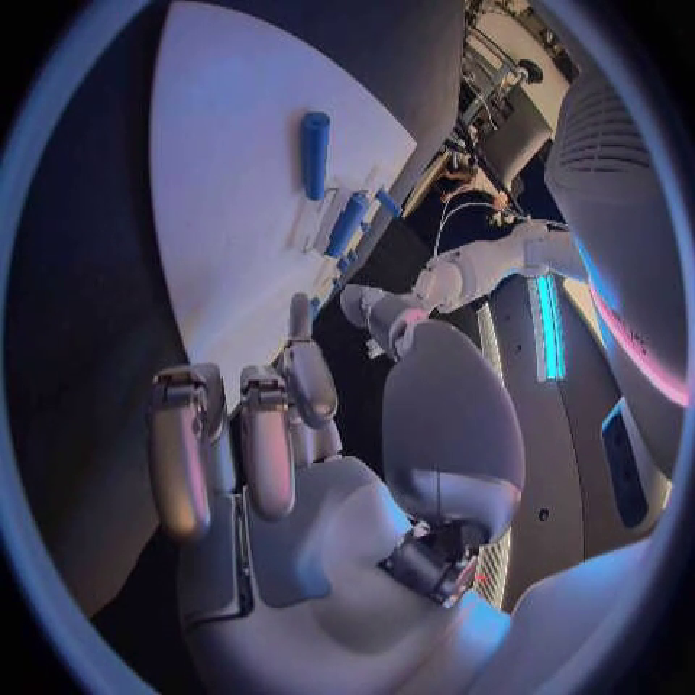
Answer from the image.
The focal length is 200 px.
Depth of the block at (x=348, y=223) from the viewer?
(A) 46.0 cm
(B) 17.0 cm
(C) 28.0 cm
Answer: B
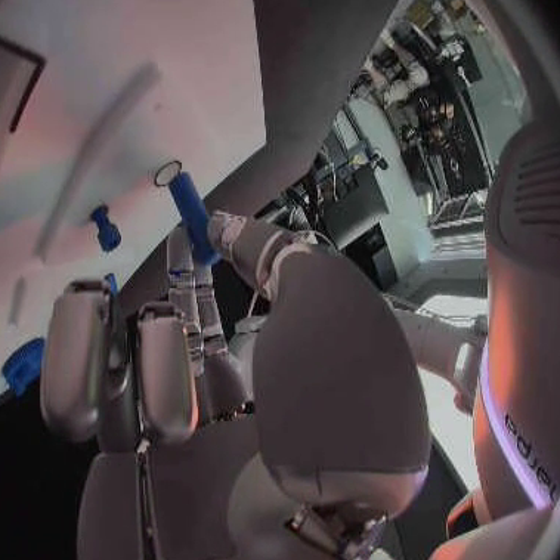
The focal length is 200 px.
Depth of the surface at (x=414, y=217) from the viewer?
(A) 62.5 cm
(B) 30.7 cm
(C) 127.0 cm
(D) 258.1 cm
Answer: D
